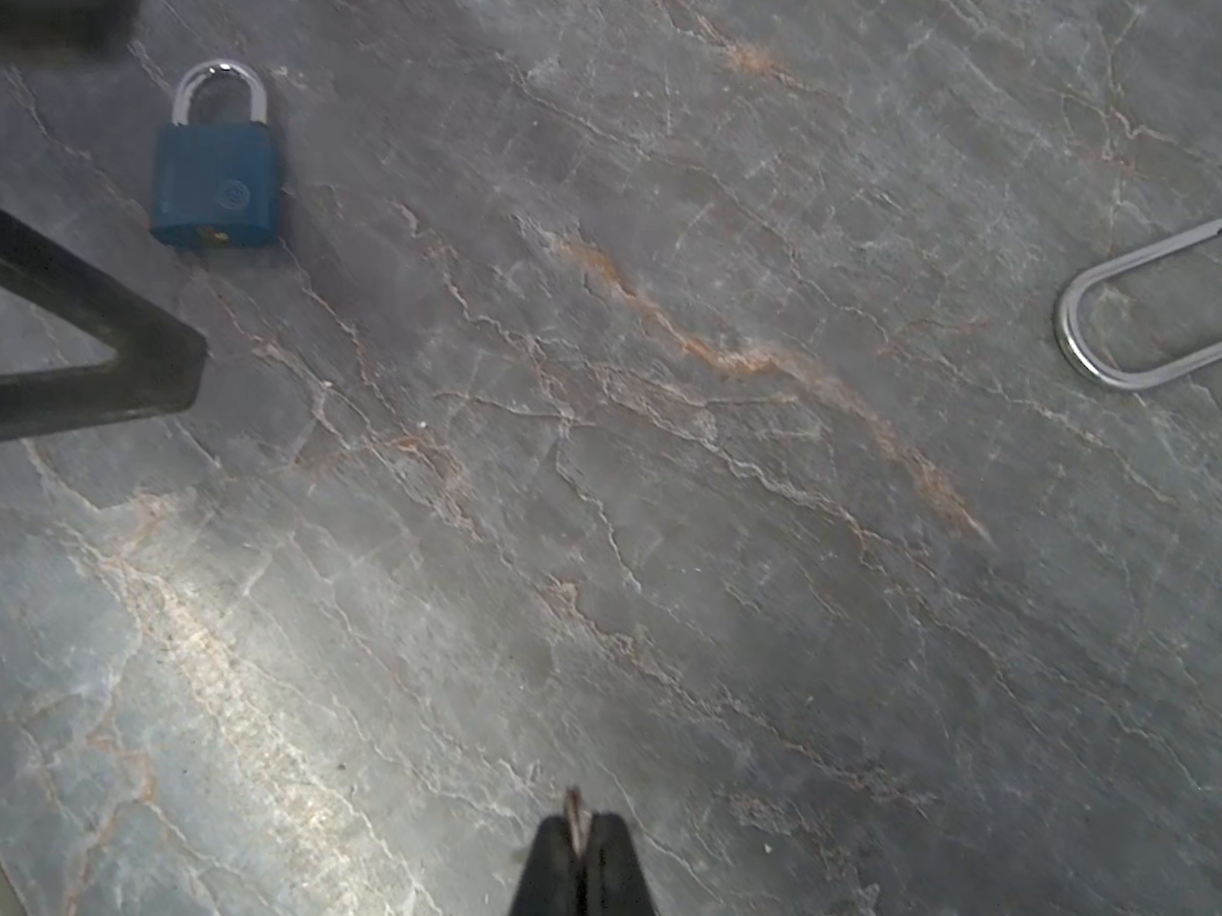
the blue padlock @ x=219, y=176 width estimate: 40 mm.
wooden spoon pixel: Not in view.
